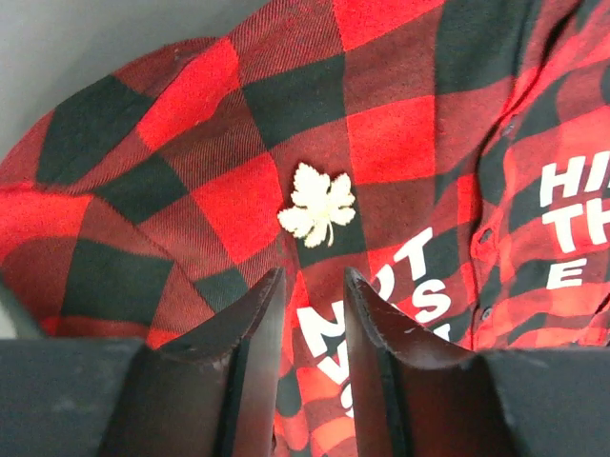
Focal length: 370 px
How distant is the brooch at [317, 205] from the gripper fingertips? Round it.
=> 4 centimeters
